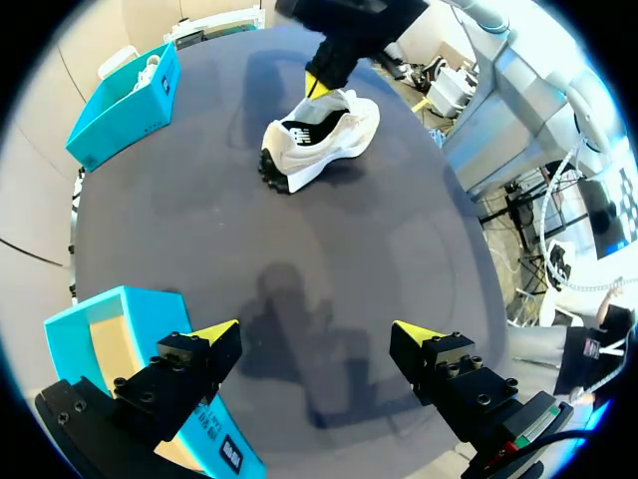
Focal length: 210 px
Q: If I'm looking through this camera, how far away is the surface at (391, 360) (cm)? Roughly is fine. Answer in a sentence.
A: The surface at (391, 360) appears at a camera distance of 30 centimeters.
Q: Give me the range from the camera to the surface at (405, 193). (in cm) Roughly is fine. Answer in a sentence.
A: The surface at (405, 193) lies at roughly 39 centimeters from the camera.
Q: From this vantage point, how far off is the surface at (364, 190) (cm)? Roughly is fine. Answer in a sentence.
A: From where the picture was taken, the surface at (364, 190) is about 37 centimeters away.
